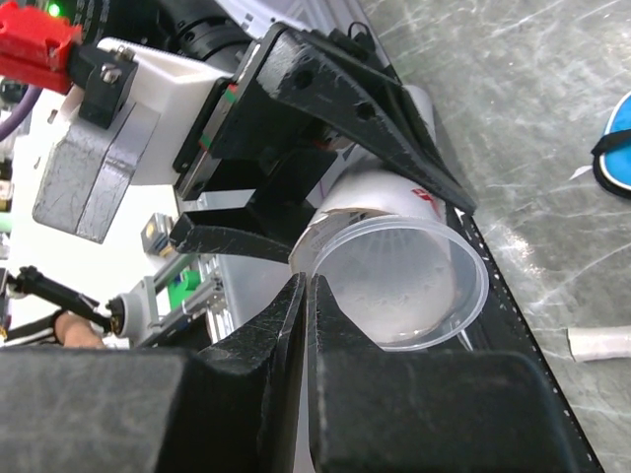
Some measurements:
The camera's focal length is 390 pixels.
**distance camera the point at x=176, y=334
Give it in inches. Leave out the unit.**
37.2

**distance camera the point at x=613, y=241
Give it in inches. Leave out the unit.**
13.9

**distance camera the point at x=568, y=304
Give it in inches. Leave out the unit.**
14.7

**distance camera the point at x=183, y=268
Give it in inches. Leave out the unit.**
36.6

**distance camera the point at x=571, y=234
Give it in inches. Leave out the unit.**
14.9

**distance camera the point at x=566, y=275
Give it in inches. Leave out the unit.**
14.8

